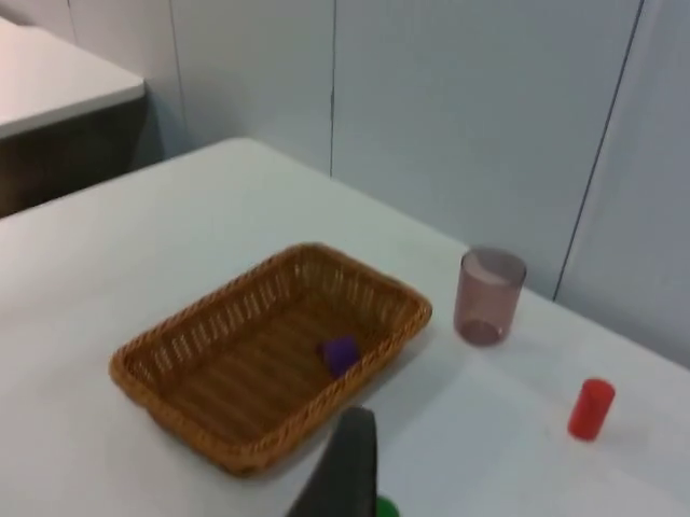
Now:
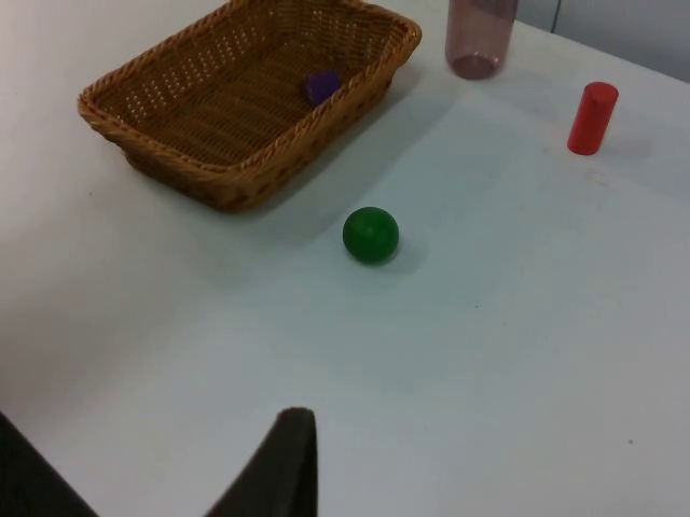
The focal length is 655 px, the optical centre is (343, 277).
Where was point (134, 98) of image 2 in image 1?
[162, 353]
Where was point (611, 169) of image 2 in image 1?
[610, 460]
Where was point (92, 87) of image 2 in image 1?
[125, 347]
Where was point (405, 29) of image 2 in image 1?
[417, 305]
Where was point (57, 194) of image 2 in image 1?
[77, 446]
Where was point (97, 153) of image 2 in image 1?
[121, 402]
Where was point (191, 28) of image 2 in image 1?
[223, 289]
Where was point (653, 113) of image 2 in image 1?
[650, 398]
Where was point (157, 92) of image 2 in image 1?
[186, 346]
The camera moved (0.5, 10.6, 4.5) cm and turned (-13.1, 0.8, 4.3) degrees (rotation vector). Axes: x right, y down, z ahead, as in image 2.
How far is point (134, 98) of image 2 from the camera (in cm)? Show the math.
Same point in image 1: (162, 353)
Lens distortion: small
Without the rotation = (162, 353) rotated by (13.1, -0.8, -4.3) degrees = (153, 217)
Disparity in y = 217 - 98 = 119 px
Pixels from centre = 217 - 277 = -60 px
Depth = (focal length * move down - pixels from centre * move ahead) / disparity = (655 * 10.6 - (-60) * 4.5) / 119 = (6943 - (-270)) / 119 = 7213 / 119 = 60.6 cm
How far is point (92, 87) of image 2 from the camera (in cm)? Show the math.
Same point in image 1: (125, 347)
Lens distortion: small
Without the rotation = (125, 347) rotated by (13.1, -0.8, -4.3) degrees = (115, 213)
Disparity in y = 213 - 87 = 126 px
Pixels from centre = 213 - 277 = -64 px
Depth = (focal length * move down - pixels from centre * move ahead) / disparity = (655 * 10.6 - (-64) * 4.5) / 126 = (6943 - (-288)) / 126 = 7231 / 126 = 57.4 cm
